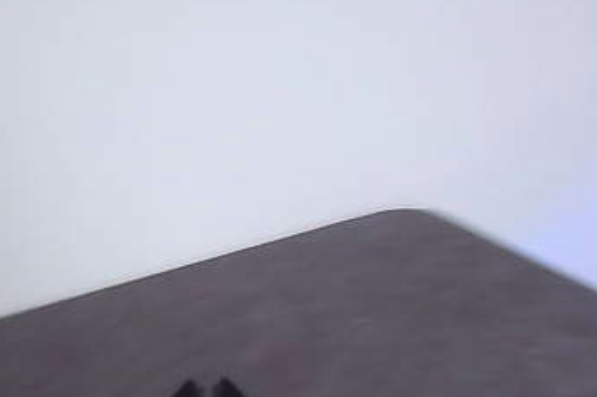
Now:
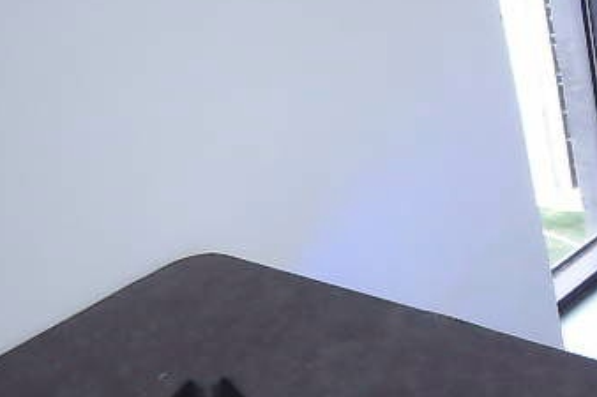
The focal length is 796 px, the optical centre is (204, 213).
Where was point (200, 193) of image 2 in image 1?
[431, 146]
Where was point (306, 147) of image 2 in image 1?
[557, 121]
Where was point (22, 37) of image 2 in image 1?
out of view
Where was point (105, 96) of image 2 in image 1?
[359, 26]
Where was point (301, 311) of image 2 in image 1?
[522, 292]
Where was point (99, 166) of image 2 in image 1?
[336, 98]
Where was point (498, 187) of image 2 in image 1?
out of view
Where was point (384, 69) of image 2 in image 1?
out of view
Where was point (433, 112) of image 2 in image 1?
out of view
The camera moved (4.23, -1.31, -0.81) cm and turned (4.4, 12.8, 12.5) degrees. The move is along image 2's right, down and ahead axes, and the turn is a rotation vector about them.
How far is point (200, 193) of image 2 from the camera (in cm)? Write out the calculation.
Match in image 1: (431, 146)
Lens distortion: small
Corrected for the turn = (431, 146) rotated by (-4.4, -12.8, -12.5) degrees = (236, 182)
Parallax in x = 236 - 200 = 36 px
Pixels from centre = 236 - 204 = 32 px
Depth = (focal length * move right - pixels from centre * move ahead) / parallax = (796 * 4.23 - 32 * (-0.81)) / 36 = (3367.08 - (-25.92)) / 36 = 3393 / 36 = 94.2 cm
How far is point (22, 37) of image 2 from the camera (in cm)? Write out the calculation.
Match in image 1: out of view, so can't triangulate
Estimated depth ≈ 79.8 cm
